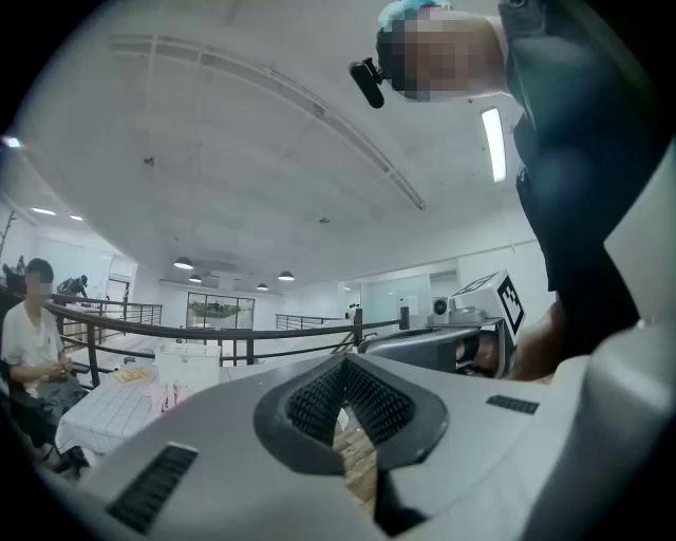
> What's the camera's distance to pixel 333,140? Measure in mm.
1993
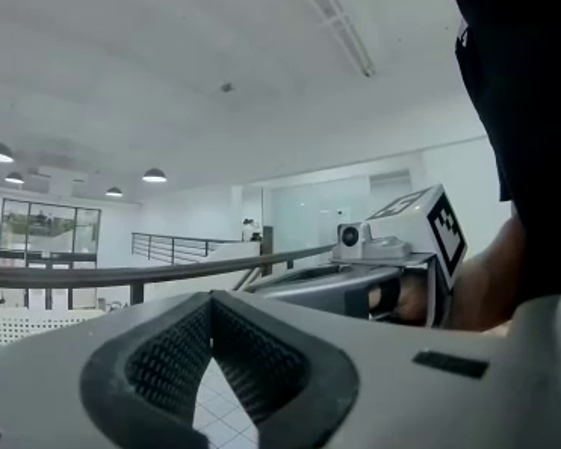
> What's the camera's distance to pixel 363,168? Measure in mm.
4857
